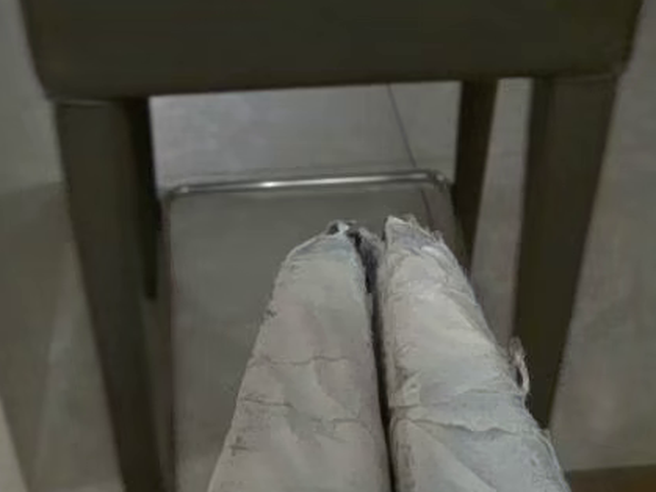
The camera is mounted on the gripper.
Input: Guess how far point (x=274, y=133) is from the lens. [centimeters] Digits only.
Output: 164.7
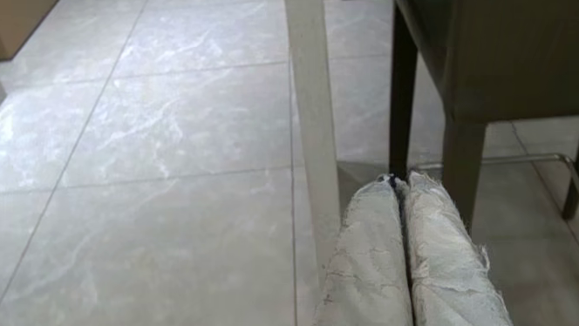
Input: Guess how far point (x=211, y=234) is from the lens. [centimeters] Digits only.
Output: 131.8
